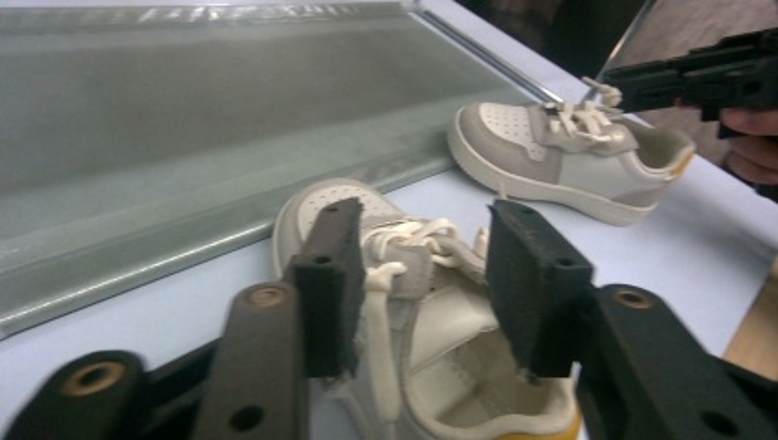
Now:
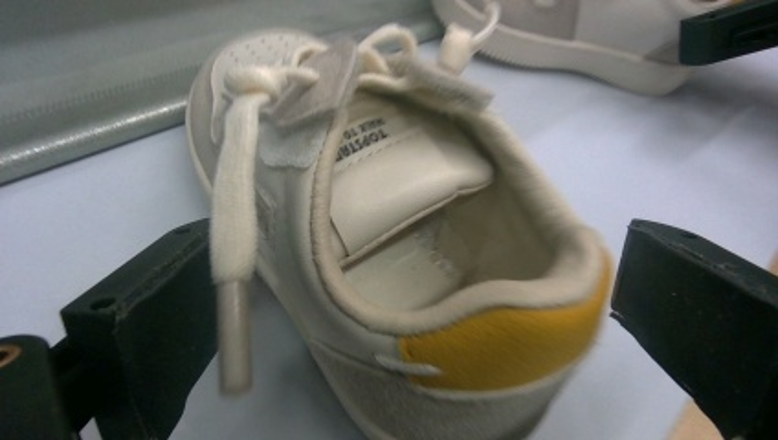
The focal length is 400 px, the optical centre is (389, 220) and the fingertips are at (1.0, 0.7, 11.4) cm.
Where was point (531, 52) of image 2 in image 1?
[525, 189]
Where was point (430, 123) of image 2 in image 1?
[462, 280]
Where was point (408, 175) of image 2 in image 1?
[449, 317]
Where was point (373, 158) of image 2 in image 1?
[425, 304]
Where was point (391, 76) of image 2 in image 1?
[442, 255]
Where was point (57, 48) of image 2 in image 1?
[164, 174]
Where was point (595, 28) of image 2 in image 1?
[574, 178]
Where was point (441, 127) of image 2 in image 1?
[469, 284]
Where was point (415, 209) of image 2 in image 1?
[454, 341]
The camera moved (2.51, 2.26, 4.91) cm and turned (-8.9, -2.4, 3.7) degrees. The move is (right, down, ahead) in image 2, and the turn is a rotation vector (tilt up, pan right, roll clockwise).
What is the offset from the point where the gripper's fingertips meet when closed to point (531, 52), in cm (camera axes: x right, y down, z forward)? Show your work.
Same point in image 1: (525, 189)
Lens distortion: small
With the camera's turn undone = (525, 189) rotated by (8.9, 2.4, -3.7) degrees = (543, 114)
Parallax in y = 114 - 52 = 62 px
Pixels from centre = 114 - 220 = -106 px
Depth = (focal length * move down - pixels from centre * move ahead) / parallax = (400 * 2.26 - (-106) * 4.91) / 62 = (904 - (-520.46)) / 62 = 1424.46 / 62 = 23.0 cm
Right of the camera = (x - centre x) * depth / focal length = (531 - 389) * 23.0 / 400 = 8.2 cm
Down from the camera = (y - centre y) * depth / focal length = (52 - 220) * 23.0 / 400 = -9.7 cm
From the fingertips = (right, down, depth) - fingertips = (8.2, -9.7, 23.0) - (1.0, 0.7, 11.4) = (7.2, -10.4, 11.6) cm
Between the fingers? no
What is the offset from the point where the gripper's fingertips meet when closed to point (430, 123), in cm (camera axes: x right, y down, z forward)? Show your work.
Same point in image 1: (462, 280)
Lens distortion: small
With the camera's turn undone = (462, 280) rotated by (8.9, 2.4, -3.7) degrees = (480, 212)
Parallax in y = 212 - 123 = 89 px
Pixels from centre = 212 - 220 = -8 px
Depth = (focal length * move down - pixels from centre * move ahead) / parallax = (400 * 2.26 - (-8) * 4.91) / 89 = (904 - (-39.28)) / 89 = 943.28 / 89 = 10.6 cm
Right of the camera = (x - centre x) * depth / focal length = (430 - 389) * 10.6 / 400 = 1.1 cm
Down from the camera = (y - centre y) * depth / focal length = (123 - 220) * 10.6 / 400 = -2.6 cm
From the fingertips = (right, down, depth) - fingertips = (1.1, -2.6, 10.6) - (1.0, 0.7, 11.4) = (0.1, -3.3, -0.8) cm
Between the fingers? no
